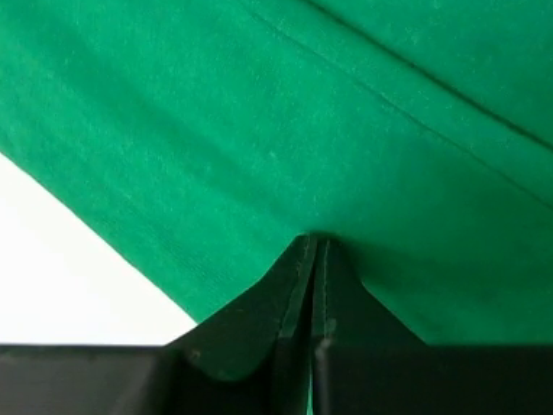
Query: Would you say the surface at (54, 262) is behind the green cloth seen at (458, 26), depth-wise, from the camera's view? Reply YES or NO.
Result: YES.
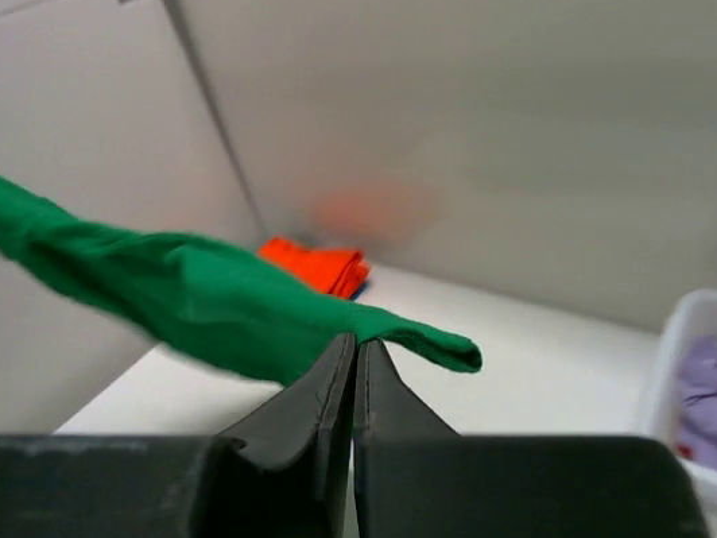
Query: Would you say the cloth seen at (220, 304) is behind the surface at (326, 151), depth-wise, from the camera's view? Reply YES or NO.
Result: NO.
